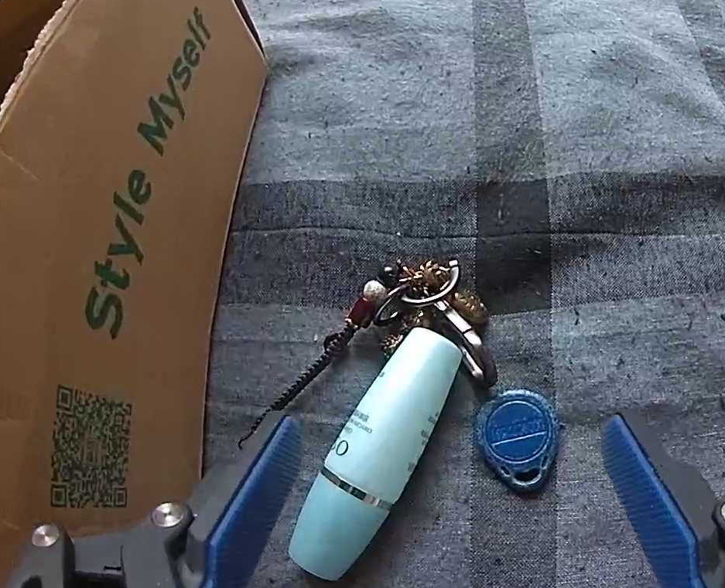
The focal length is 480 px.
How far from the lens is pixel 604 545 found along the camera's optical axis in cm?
12.4

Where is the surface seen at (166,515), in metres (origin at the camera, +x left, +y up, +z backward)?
(0.037, -0.039, -0.075)

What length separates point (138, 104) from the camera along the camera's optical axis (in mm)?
136

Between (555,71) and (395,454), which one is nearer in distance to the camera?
(395,454)

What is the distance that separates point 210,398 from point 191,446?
22 mm

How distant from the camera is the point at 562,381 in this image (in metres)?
0.15

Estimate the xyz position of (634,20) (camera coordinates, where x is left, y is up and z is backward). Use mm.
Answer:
(-133, 144, -188)

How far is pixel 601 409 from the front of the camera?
0.14 meters

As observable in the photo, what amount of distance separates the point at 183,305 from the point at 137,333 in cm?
2.8

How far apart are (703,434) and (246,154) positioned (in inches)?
8.63

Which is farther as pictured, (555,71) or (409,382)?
(555,71)

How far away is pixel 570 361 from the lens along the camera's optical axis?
147mm

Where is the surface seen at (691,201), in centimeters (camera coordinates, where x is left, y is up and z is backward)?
(-12.5, 3.7, -15.0)

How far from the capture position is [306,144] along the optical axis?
20.6cm

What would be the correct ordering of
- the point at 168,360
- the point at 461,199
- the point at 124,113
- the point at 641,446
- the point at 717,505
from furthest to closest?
the point at 461,199, the point at 168,360, the point at 124,113, the point at 641,446, the point at 717,505

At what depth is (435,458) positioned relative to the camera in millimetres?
150

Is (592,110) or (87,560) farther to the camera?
(592,110)

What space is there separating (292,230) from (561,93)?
0.13m

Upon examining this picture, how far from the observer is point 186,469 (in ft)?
0.51

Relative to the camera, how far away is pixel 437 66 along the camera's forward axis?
203 millimetres

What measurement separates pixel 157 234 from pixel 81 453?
2.91 inches

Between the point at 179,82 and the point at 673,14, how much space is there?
244 millimetres

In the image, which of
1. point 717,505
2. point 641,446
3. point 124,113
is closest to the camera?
point 717,505
